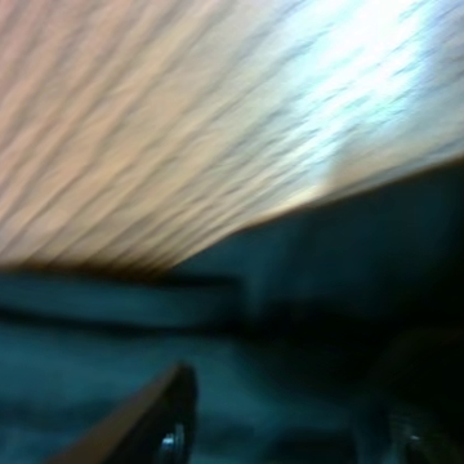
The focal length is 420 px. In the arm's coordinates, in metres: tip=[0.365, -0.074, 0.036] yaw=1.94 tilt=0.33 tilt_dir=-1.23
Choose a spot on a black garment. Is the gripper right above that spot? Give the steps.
Black garment: at (405, 300)
Spot straight below the gripper: (333, 294)
Error right in the image ~ 0.021 m
Error up in the image ~ 0.002 m
Image right, in the arm's axes = (cos(yaw), sin(yaw)) = (cos(1.94), sin(1.94)) = (-0.361, 0.933)
Image up, in the arm's axes = (-sin(yaw), cos(yaw)) = (-0.933, -0.361)
Move = error right * image right + error up * image up = 0.021 * (-0.361, 0.933) + 0.002 * (-0.933, -0.361) = (-0.009, 0.019) m
Goal = tip + move = (0.365, -0.074) + (-0.009, 0.019) = (0.356, -0.055) m
Length of the move = sqrt((-0.009)**2 + 0.019**2) = 0.021 m
Lined up (within 0.02 m)? 0.021 >= 0.02, so no
